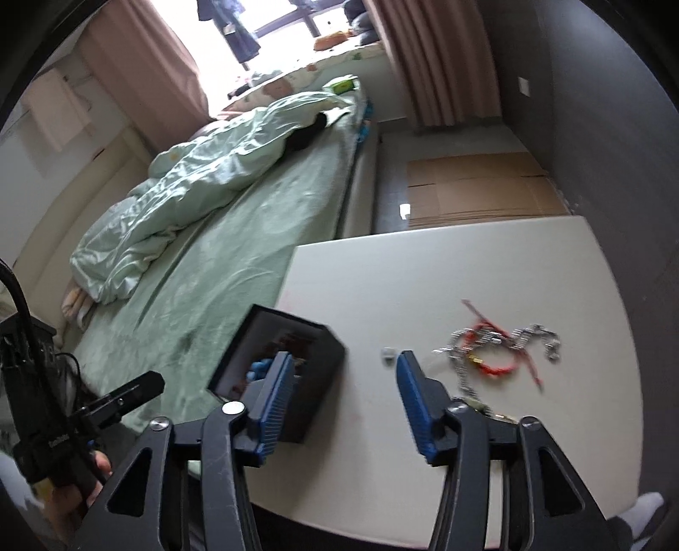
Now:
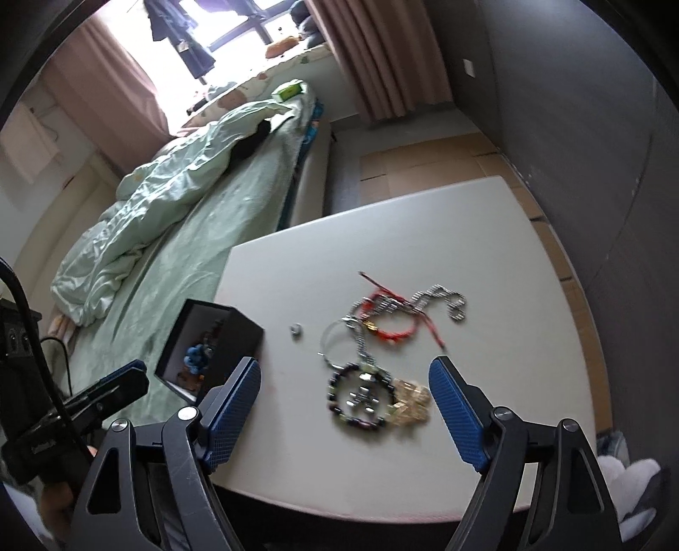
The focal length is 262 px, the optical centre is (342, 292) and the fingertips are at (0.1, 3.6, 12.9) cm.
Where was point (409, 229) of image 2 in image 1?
[504, 259]
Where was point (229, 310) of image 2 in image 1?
[319, 327]
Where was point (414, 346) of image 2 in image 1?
[514, 383]
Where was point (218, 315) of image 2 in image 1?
[292, 328]
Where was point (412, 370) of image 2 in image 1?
[512, 407]
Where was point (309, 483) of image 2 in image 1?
[397, 517]
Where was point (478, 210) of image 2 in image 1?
[565, 249]
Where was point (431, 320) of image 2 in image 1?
[531, 358]
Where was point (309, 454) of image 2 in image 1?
[401, 487]
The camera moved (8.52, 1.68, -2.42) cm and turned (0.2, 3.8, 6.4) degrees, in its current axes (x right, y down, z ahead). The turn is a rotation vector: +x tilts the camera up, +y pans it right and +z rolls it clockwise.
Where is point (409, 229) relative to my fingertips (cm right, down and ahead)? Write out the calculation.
Same point in image 1: (504, 259)
Lens distortion: too large to triangulate
Depth: about 28.8 cm
Right of the camera: about 7.6 cm
Down from the camera: about -7.2 cm
From the fingertips = (right, down, depth) - fingertips = (7.6, -7.2, 28.8) - (0.1, 3.6, 12.9) = (7.5, -10.8, 15.9) cm
Would closing now pinch that exact spot? no
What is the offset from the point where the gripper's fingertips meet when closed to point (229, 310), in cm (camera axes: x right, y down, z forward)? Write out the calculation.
Same point in image 1: (319, 327)
Lens distortion: too large to triangulate
Depth: about 26.5 cm
Right of the camera: about -12.3 cm
Down from the camera: about 1.9 cm
From the fingertips = (right, down, depth) - fingertips = (-12.3, 1.9, 26.5) - (0.1, 3.6, 12.9) = (-12.4, -1.7, 13.6) cm
Would closing now pinch that exact spot? no
